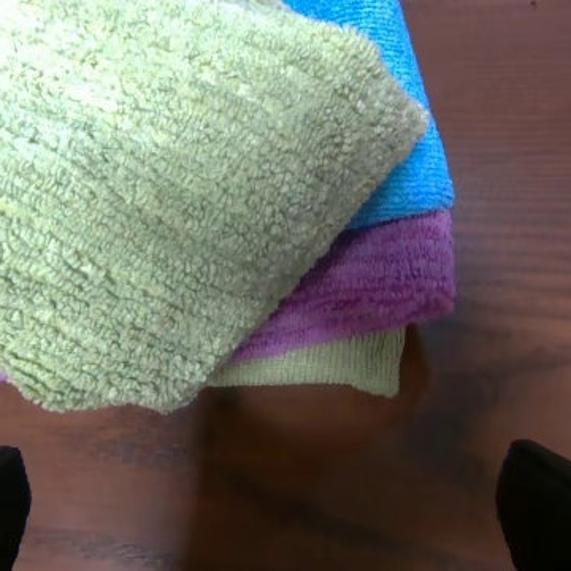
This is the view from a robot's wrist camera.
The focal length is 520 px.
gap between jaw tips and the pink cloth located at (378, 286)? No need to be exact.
75 millimeters

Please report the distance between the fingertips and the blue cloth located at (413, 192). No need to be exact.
90 millimeters

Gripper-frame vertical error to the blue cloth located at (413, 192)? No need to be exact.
up by 32 millimeters

